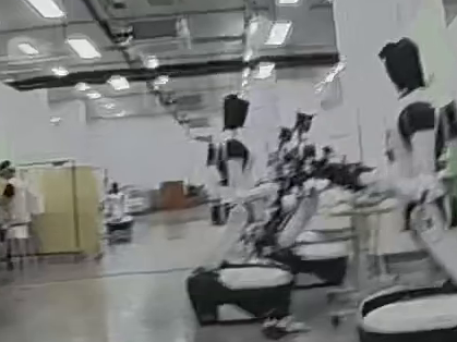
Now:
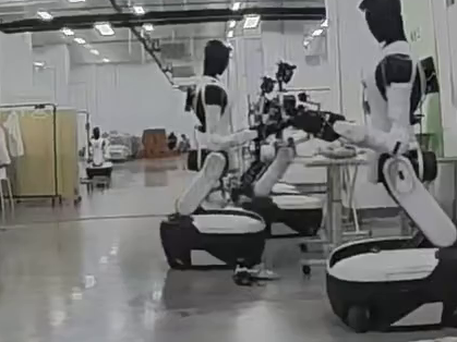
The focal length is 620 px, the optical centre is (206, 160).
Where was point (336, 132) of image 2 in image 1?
[362, 183]
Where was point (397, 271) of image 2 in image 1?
[430, 320]
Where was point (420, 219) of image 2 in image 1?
[449, 265]
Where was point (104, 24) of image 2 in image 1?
[119, 79]
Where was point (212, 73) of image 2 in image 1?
[231, 127]
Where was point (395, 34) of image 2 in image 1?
[415, 81]
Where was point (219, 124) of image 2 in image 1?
[241, 178]
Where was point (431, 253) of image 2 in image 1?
out of view
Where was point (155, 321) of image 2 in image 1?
out of view
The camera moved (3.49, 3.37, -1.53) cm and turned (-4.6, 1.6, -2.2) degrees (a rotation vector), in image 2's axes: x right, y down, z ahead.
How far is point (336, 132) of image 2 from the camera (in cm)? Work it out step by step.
Match in image 1: (362, 183)
Lens distortion: small
Corrected for the turn = (362, 183) rotated by (4.6, -1.6, 2.2) degrees = (344, 139)
Parallax in x = 344 - 336 = 8 px, too small to triangulate
Depth by eye ≈ 265.1 cm
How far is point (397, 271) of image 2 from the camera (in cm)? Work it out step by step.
Match in image 1: (430, 320)
Lens distortion: too large to triangulate
Depth by eye ≈ 263.7 cm
